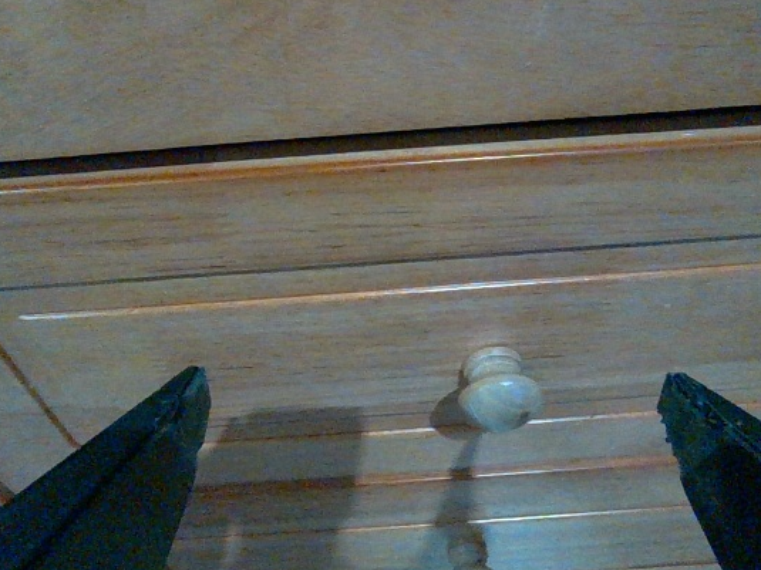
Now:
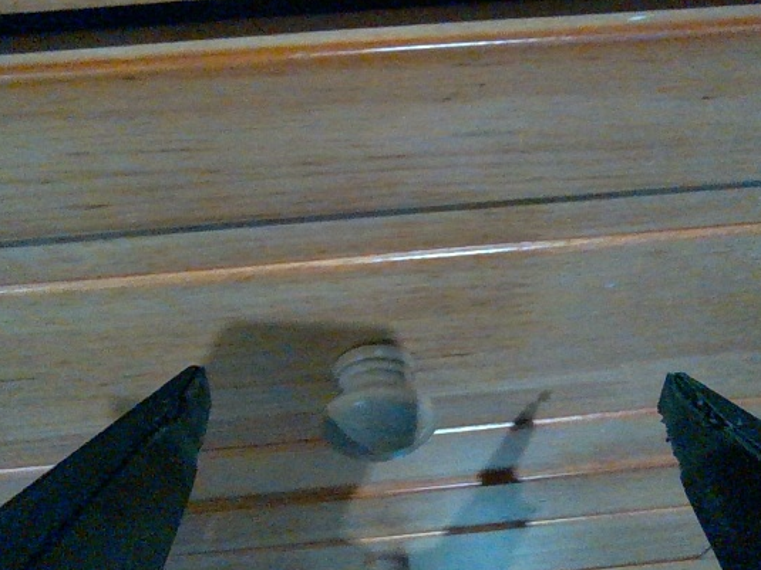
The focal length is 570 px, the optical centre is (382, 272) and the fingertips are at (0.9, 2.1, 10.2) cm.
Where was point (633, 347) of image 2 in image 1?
[683, 354]
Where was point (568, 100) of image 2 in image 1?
[644, 183]
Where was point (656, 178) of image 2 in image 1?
[701, 231]
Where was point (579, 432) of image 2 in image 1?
[638, 427]
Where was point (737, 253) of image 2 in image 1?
[758, 283]
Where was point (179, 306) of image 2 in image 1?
[369, 315]
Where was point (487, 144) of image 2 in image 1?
[591, 210]
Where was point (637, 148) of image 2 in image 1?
[689, 212]
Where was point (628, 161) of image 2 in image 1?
[682, 220]
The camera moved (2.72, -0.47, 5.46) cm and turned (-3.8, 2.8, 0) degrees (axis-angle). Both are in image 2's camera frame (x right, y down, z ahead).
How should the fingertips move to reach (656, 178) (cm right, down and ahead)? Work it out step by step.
Same point in image 1: (701, 231)
Lens distortion: small
With the camera's turn undone = (701, 231) rotated by (3.8, -2.8, 0) degrees = (667, 194)
Shift in y = 194 - 178 = 16 px
Pixels from centre = 194 - 272 = -78 px
Depth = (focal length * move down - pixels from centre * move ahead) / shift = (570 * (-0.47) - (-78) * 5.46) / 16 = (-267.9 - (-425.88)) / 16 = 157.98 / 16 = 9.9 cm
Right of the camera = (x - centre x) * depth / focal length = (656 - 382) * 9.9 / 570 = 4.8 cm
Down from the camera = (y - centre y) * depth / focal length = (178 - 272) * 9.9 / 570 = -1.6 cm
Offset = (right, down, depth) - fingertips = (4.8, -1.6, 9.9) - (0.9, 2.1, 10.2) = (3.9, -3.7, -0.3) cm
Between the fingers? no
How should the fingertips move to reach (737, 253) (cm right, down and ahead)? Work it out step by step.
Same point in image 1: (758, 283)
Lens distortion: small, but the parallax is too slight for a reliable depth
Depth ~ 10.8 cm
Right of the camera = (x - centre x) * depth / focal length = (737 - 382) * 10.8 / 570 = 6.7 cm
Down from the camera = (y - centre y) * depth / focal length = (253 - 272) * 10.8 / 570 = -0.4 cm
Offset = (right, down, depth) - fingertips = (6.7, -0.4, 10.8) - (0.9, 2.1, 10.2) = (5.8, -2.5, 0.6) cm
Between the fingers? no
